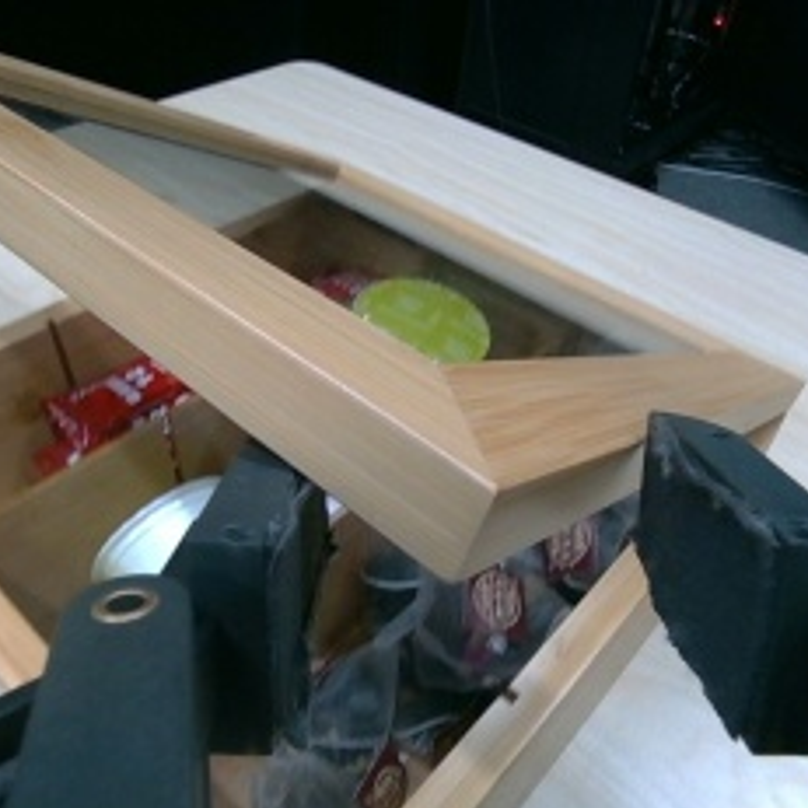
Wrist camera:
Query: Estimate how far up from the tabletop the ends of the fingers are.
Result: 6.4 in
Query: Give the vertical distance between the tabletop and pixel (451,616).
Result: 2.7 in
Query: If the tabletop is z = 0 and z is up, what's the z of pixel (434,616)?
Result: 2.5 in
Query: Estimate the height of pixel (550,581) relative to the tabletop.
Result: 2.4 in
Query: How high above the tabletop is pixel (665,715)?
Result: 0.0 in
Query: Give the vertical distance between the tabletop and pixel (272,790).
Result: 1.9 in
